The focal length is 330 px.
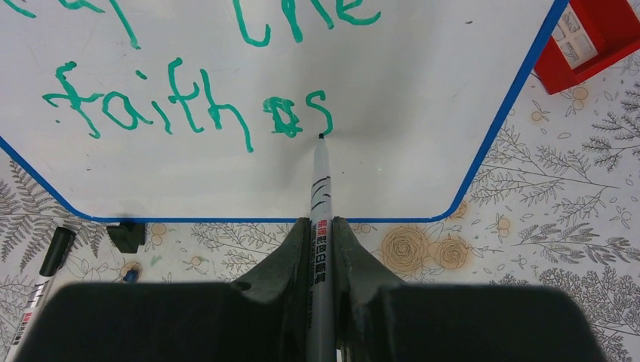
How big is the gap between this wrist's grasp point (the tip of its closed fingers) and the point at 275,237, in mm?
141

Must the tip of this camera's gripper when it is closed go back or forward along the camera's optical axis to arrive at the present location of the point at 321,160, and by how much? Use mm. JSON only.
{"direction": "forward", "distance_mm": 24}

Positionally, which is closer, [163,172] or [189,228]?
[163,172]

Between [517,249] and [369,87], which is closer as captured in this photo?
[369,87]

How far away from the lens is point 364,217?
26.0 centimetres

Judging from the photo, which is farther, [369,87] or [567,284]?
[567,284]

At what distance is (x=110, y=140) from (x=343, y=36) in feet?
0.49

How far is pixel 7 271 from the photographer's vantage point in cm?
28.3

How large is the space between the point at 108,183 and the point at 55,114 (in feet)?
0.19

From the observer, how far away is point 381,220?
263 mm

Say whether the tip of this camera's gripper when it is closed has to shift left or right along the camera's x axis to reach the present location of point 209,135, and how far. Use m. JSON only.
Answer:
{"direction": "left", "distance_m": 0.066}

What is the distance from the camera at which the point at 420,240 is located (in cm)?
28.1

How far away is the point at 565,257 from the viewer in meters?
0.28

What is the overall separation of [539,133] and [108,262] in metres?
0.39

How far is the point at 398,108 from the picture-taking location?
0.18 meters

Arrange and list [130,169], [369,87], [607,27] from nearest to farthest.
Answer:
[369,87]
[130,169]
[607,27]

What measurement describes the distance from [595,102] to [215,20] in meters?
0.31

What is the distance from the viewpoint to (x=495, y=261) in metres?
0.28

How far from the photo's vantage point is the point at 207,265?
0.28 metres

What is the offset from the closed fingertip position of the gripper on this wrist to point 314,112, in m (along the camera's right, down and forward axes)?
(-0.004, -0.058, 0.031)

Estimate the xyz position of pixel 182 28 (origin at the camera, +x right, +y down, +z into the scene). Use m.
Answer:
(-0.063, -0.070, 0.144)

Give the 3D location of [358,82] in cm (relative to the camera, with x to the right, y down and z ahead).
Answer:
(1.8, -5.2, 16.6)

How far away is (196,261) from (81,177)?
11.0cm

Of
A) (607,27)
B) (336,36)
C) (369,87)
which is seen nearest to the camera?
(336,36)

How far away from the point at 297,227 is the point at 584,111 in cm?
29.3

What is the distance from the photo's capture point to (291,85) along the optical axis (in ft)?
0.55

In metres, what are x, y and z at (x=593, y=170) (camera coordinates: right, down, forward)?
(0.234, -0.013, 0.280)
